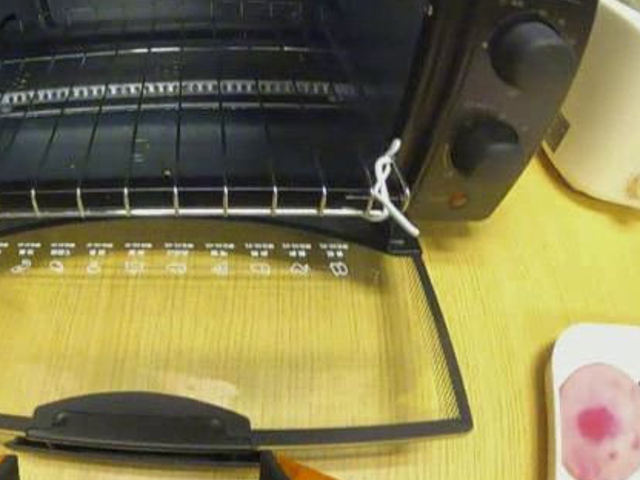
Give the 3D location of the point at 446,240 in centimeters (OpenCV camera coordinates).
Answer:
(8.2, 0.0, 30.9)

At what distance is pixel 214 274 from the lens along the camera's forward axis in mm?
265

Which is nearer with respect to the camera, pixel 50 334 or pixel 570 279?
pixel 50 334

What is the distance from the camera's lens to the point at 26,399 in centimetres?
19.4

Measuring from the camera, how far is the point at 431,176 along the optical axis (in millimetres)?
259

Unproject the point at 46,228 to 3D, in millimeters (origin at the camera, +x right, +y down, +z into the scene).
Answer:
(-148, -8, 241)

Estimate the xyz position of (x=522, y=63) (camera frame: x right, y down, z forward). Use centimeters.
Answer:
(9.7, -8.7, 19.4)

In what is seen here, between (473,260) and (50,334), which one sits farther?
(473,260)

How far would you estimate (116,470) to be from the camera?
7.23 inches

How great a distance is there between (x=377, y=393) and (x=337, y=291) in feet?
0.223

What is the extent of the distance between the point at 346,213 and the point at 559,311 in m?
0.163

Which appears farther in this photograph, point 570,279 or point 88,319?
point 570,279

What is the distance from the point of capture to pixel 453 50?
19.6 centimetres

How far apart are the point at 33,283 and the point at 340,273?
174 millimetres

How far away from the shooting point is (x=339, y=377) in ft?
0.780

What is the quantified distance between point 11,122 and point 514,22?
0.313 meters

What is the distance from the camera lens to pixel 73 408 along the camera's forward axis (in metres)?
0.169

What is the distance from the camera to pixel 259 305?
25.8 centimetres

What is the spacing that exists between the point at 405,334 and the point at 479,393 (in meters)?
0.056

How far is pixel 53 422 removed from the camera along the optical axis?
0.162 m

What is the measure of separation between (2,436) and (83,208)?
0.463ft
